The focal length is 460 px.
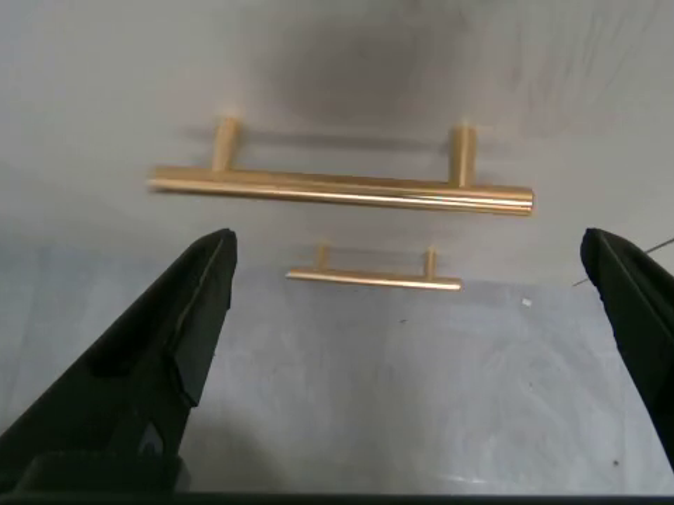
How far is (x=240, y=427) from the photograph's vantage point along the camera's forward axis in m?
0.549

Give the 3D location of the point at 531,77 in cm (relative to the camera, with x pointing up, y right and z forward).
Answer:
(5.6, 6.2, 14.0)

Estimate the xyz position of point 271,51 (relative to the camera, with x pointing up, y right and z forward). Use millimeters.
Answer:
(63, -20, 145)

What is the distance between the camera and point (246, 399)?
1.818 ft

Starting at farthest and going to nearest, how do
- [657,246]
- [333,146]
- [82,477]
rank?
[657,246] → [333,146] → [82,477]

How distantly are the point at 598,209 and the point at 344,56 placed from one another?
173mm

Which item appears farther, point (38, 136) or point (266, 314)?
point (266, 314)

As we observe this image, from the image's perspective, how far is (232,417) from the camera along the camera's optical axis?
0.553m

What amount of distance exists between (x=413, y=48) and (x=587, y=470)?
52.7 cm

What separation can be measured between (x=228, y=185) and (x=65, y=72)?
0.068 m

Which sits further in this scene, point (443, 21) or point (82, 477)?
point (443, 21)

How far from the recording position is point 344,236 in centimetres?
35.2

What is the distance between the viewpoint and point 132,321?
0.090 meters

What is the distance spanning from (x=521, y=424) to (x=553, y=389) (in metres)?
0.056

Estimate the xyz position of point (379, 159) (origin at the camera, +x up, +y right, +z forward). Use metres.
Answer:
(0.043, 0.020, 0.209)

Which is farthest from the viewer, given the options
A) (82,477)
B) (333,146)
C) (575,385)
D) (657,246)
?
(575,385)

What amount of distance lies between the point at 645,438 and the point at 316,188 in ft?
1.727

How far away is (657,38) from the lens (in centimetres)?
11.7

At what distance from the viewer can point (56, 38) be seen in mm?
154

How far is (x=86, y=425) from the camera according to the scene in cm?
7.2

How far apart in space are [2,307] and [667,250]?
2.437 ft

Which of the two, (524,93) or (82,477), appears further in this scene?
(524,93)

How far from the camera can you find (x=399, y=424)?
0.525 m
